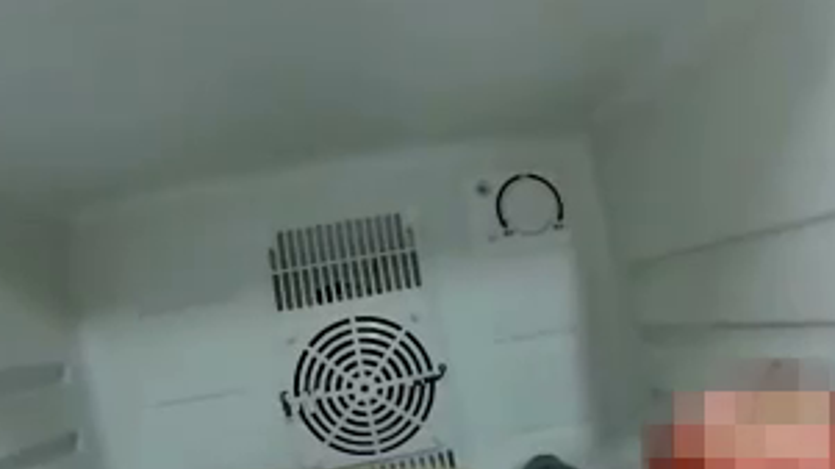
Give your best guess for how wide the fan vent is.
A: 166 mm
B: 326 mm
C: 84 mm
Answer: C
